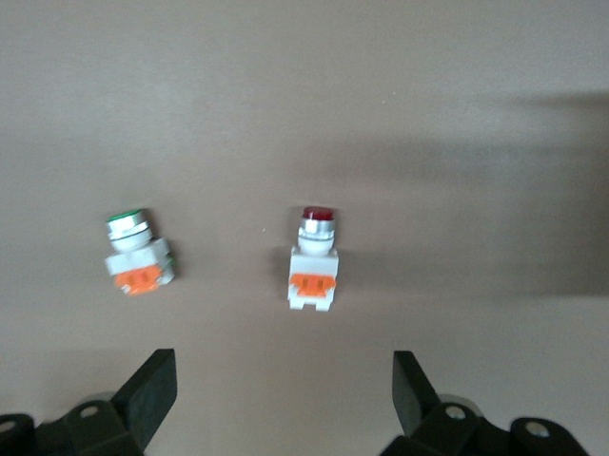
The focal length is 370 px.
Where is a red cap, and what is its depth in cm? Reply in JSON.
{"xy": [314, 213], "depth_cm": 28.7}
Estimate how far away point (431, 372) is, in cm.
34.9
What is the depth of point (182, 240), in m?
0.307
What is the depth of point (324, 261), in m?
0.286
